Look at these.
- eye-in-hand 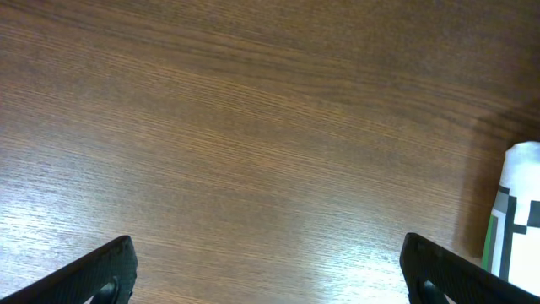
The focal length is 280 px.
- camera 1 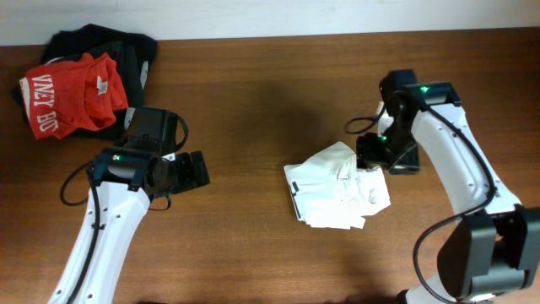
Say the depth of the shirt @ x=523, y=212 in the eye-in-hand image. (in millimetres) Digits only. 253
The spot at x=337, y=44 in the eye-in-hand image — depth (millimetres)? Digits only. 244
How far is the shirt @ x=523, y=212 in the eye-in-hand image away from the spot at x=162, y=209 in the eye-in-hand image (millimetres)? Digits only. 339
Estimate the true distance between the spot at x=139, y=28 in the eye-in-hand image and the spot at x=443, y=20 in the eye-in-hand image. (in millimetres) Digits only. 269
